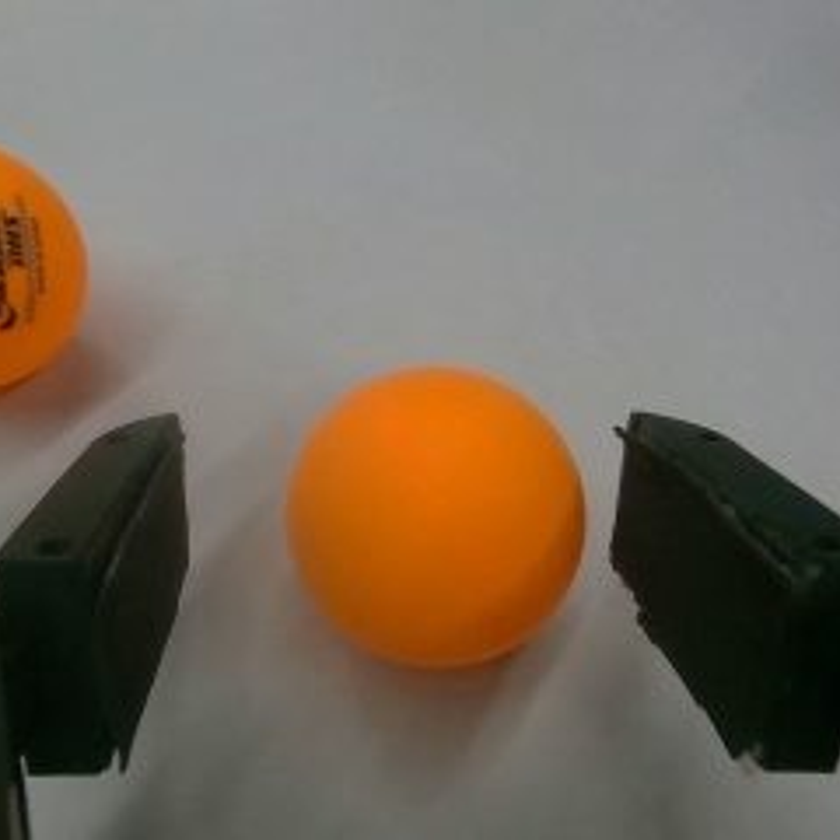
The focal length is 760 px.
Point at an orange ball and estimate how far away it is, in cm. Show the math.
Location: (435, 495)
Edges: (435, 369), (435, 666)
Size in pixels = 666 - 369 = 297 px
True size: about 3.8 cm
Depth = focal length * true size / size in pixels = 760 * 3.8 / 297 = 9.7 cm
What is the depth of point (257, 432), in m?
0.137
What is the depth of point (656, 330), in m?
0.162
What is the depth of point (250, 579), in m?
0.120
